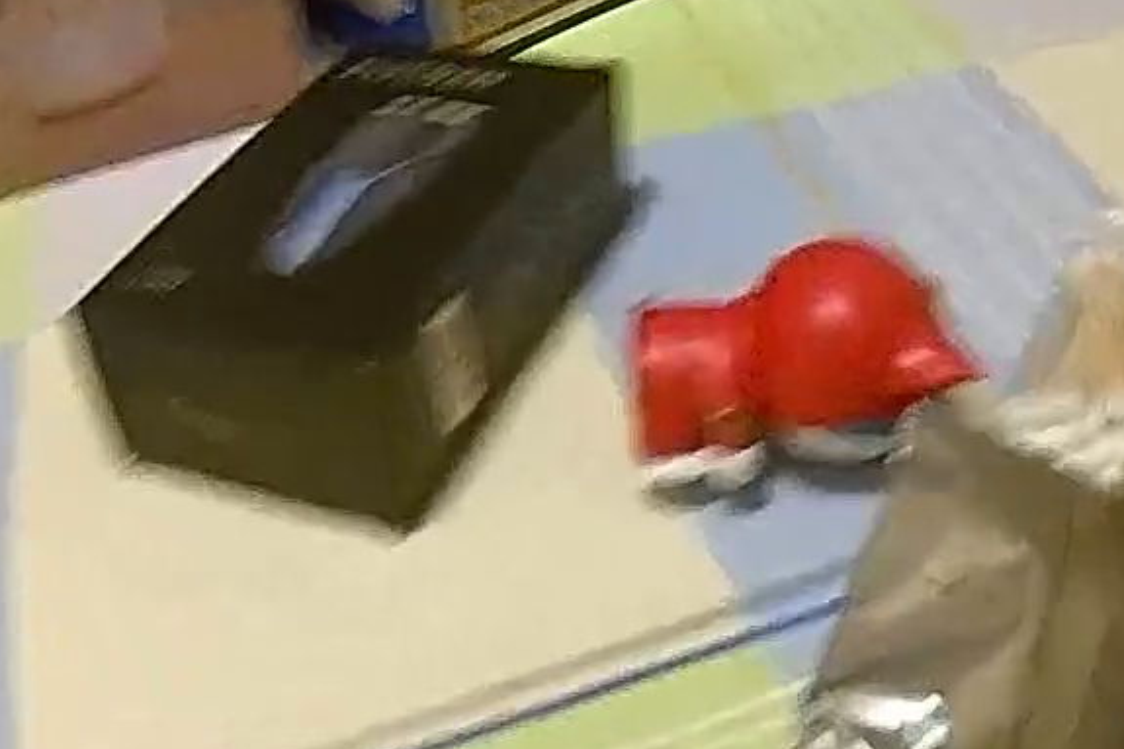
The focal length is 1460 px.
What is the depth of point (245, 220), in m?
0.309
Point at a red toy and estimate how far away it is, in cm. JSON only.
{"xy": [835, 343], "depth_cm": 28.5}
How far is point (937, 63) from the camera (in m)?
0.437
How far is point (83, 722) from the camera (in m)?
0.270
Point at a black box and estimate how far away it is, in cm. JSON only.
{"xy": [346, 298], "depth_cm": 28.9}
